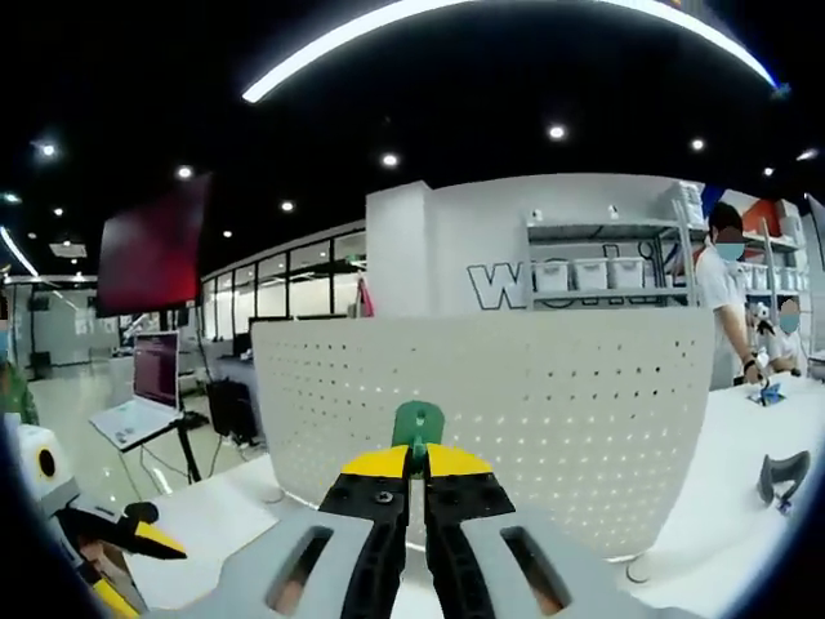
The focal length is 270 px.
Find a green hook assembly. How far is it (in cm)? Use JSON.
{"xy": [415, 423], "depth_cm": 12.9}
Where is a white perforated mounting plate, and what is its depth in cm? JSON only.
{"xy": [516, 414], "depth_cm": 26.9}
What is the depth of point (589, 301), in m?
2.24
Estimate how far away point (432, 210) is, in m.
2.82
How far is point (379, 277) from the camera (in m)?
2.84
